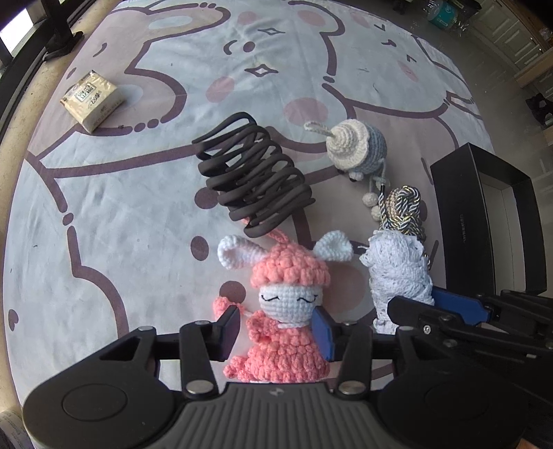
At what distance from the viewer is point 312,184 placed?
22.9cm

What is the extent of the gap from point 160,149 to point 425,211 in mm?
284

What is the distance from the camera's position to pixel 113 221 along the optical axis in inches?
7.63

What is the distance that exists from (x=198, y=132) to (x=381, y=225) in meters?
0.193

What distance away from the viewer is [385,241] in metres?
0.163

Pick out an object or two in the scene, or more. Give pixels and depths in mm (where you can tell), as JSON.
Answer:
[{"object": "pink-and-white crocheted bunny doll", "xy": [287, 311], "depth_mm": 159}, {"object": "dark coiled wire holder", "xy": [254, 180]}, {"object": "cartoon-printed mat", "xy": [138, 207], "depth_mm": 199}]

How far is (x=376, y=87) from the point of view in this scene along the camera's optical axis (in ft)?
0.891

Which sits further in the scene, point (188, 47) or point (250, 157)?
point (188, 47)

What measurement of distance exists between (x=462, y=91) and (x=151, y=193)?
1.841ft

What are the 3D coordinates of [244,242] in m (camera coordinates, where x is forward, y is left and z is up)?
(0.181, 0.023, 0.007)

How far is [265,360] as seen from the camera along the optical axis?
0.148 metres

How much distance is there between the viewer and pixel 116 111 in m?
0.208

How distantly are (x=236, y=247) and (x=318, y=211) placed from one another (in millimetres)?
87

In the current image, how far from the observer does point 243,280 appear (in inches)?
8.11

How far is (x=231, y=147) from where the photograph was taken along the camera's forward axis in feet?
0.584

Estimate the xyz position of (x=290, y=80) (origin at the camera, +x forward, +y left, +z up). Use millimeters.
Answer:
(245, -15, 195)

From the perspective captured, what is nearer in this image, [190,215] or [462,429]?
[462,429]

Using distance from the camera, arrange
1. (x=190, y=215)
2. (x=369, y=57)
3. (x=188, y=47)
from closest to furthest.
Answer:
(x=190, y=215) → (x=188, y=47) → (x=369, y=57)
